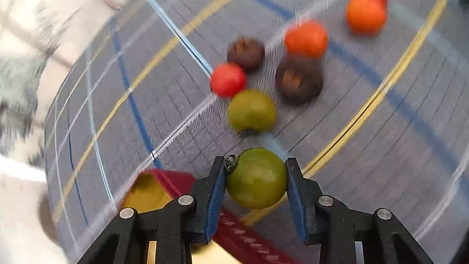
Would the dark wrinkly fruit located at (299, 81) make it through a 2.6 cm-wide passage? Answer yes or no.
No.
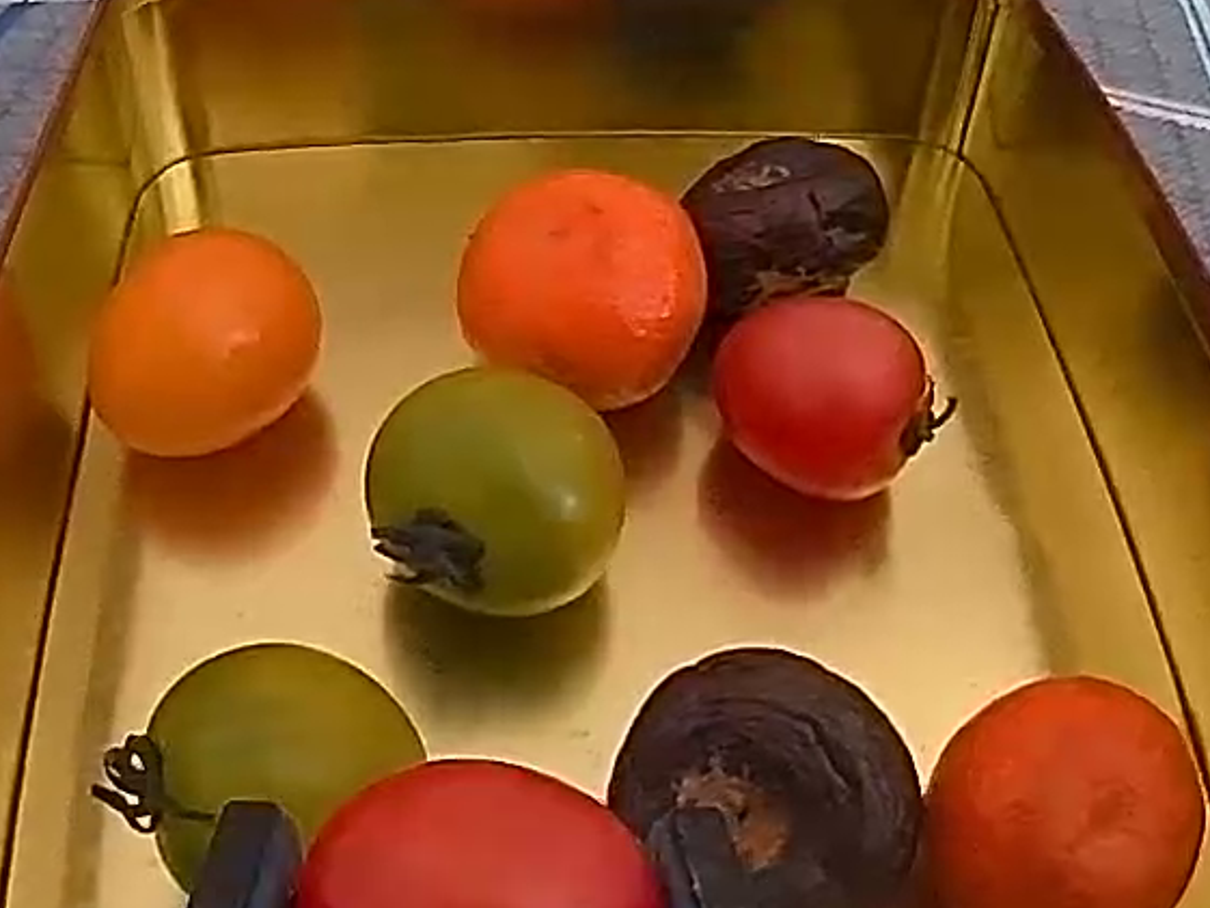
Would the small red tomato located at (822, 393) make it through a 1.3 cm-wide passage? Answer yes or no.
No.
